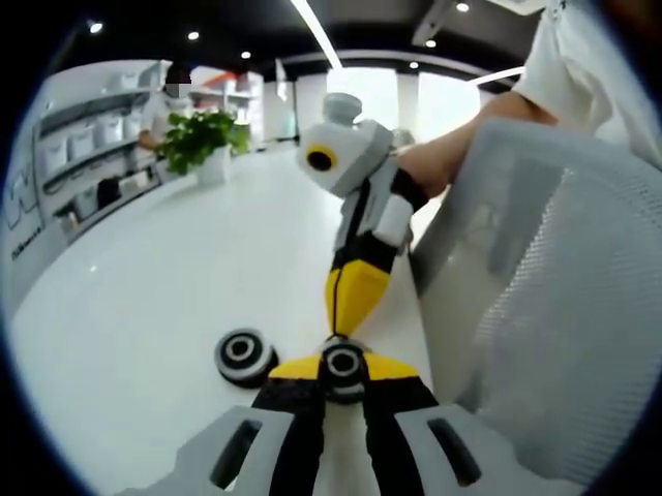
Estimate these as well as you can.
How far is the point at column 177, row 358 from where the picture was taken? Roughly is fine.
Around 13 centimeters.
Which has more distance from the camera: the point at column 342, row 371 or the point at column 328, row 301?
The point at column 328, row 301.
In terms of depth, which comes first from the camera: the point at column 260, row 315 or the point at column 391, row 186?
The point at column 391, row 186.
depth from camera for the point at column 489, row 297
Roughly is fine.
Around 14 centimeters.
